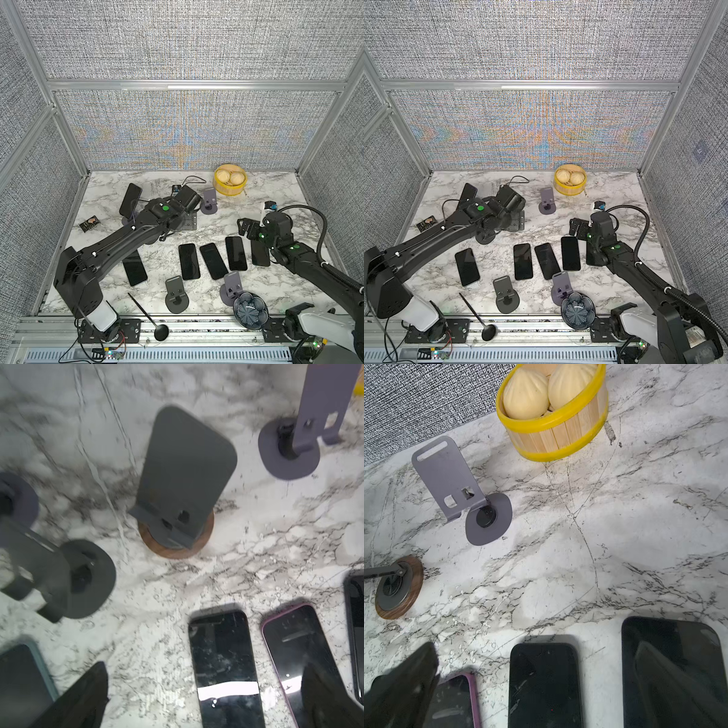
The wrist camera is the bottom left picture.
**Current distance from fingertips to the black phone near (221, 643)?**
About 7.0 in.

